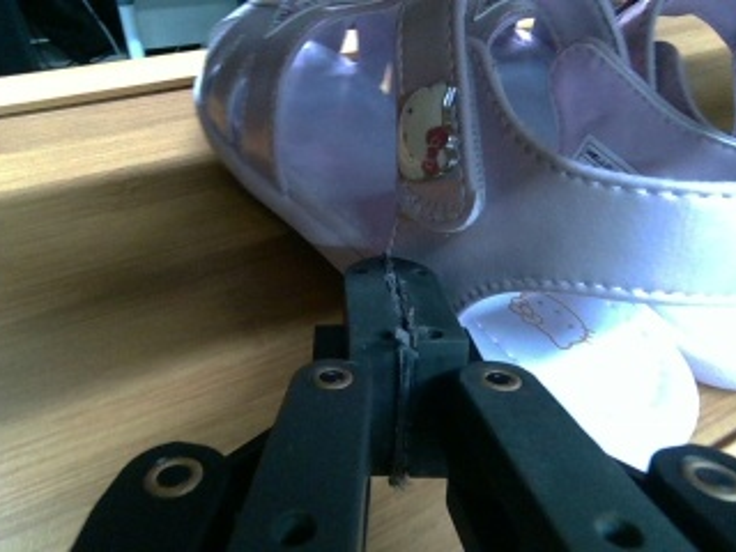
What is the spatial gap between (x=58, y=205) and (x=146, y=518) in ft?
0.40

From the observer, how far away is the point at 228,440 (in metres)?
0.10

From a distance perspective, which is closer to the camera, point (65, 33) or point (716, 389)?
point (716, 389)

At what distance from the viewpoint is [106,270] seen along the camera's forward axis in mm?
126

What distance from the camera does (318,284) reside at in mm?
131

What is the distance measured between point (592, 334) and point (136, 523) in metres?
0.09

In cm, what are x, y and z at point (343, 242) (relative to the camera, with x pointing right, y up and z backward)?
(-0.6, 0.8, -11.6)

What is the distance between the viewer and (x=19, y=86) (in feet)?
0.56

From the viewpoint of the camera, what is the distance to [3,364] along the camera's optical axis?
0.349 ft

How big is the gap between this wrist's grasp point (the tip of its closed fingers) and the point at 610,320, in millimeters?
46

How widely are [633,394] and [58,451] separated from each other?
0.368 ft

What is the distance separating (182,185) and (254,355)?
2.59 inches

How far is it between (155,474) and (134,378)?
59mm

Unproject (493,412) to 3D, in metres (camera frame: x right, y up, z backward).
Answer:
(0.016, -0.017, -0.064)

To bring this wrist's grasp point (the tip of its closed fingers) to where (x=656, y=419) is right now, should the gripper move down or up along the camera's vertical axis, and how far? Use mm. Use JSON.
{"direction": "down", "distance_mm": 19}

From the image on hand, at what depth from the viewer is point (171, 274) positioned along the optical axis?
12.8 cm

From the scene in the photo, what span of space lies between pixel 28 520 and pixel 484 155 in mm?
103

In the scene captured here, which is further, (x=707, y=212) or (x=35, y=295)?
(x=35, y=295)

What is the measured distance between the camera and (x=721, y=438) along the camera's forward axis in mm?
103

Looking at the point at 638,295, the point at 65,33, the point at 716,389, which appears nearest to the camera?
the point at 638,295

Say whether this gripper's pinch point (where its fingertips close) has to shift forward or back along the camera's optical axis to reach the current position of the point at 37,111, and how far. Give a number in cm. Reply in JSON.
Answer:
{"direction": "forward", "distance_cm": 5.3}

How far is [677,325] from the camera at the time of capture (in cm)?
10.8

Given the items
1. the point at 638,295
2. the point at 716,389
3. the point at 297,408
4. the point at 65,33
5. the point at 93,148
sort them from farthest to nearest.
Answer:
the point at 65,33 → the point at 93,148 → the point at 716,389 → the point at 638,295 → the point at 297,408

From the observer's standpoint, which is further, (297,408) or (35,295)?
(35,295)

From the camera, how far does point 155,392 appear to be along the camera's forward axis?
10.6 cm

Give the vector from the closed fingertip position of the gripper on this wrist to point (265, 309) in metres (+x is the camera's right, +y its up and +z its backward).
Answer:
(-0.030, -0.001, -0.010)

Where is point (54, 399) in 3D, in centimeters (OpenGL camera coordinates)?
(-6.7, -2.6, -10.3)
